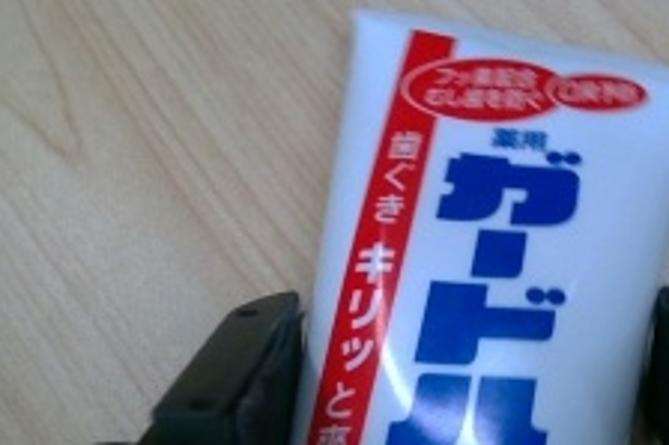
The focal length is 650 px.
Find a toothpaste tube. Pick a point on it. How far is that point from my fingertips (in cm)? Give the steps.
Where the fingertips would meet: at (477, 327), depth ≈ 11.2 cm
Toothpaste tube: at (497, 365), depth ≈ 8.1 cm
Ahead = object depth − fingertip depth = 8.1 − 11.2 = -3.1 cm
Right of the fingertips ≈ 0.0 cm
Down from the fingertips ≈ 0.3 cm
Distance = √(ahead² + right² + down²) = √((-3.1)² + 0.0² + 0.3²) = 3.1 cm
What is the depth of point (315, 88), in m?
0.12
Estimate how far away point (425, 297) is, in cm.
8.3
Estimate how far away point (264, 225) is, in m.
0.11
